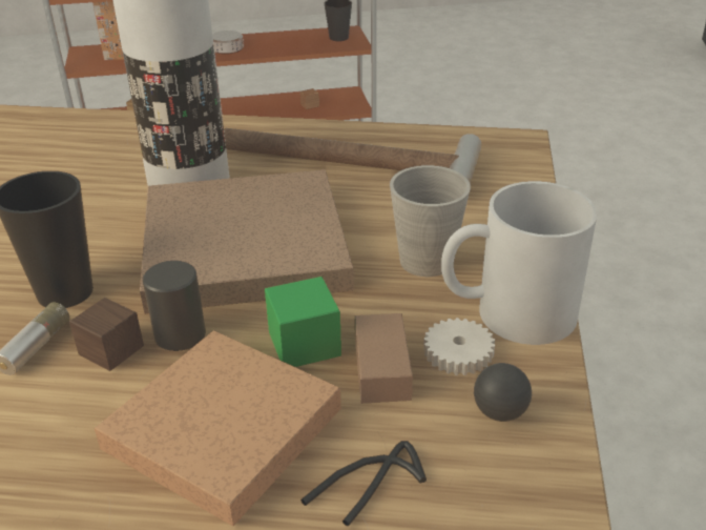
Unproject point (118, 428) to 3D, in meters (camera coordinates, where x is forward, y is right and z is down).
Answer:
(0.574, -0.164, 0.114)

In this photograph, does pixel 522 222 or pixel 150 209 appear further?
pixel 150 209

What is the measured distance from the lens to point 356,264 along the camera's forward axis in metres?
0.768

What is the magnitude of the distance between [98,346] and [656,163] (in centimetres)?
247.4

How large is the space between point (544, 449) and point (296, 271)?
26.4 cm

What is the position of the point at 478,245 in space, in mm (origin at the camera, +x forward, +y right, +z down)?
(791, 123, -19)

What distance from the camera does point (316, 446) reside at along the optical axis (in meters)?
0.586

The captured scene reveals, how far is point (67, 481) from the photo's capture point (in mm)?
566

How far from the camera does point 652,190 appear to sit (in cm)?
259.8

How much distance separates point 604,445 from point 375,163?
1.097 meters

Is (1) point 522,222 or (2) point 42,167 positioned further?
(2) point 42,167

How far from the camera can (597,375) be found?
75.09 inches

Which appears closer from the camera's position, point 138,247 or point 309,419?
point 309,419

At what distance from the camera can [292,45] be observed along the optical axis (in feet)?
7.056

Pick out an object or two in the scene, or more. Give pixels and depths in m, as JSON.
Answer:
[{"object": "ball", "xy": [502, 392], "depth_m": 0.576}, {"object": "cup", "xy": [427, 221], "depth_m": 0.705}, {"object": "battery", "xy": [30, 339], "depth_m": 0.661}]

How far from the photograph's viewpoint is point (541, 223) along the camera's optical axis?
0.696 meters

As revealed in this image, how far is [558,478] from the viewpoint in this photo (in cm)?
55.7

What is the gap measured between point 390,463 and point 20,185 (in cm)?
39.4
